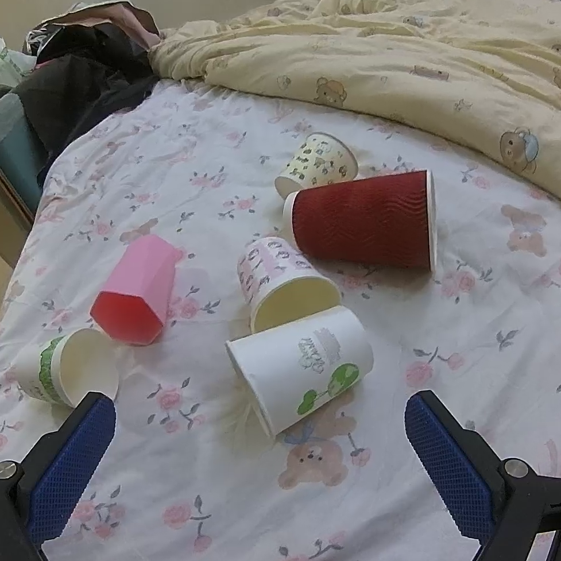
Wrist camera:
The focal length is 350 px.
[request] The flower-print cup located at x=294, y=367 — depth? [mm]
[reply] 201
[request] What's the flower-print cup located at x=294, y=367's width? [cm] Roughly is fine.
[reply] 6
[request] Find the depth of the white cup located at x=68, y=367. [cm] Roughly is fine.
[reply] 25
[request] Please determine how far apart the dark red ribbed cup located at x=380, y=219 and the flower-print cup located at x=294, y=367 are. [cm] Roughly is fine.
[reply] 13
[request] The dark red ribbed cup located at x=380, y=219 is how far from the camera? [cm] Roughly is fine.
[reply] 25
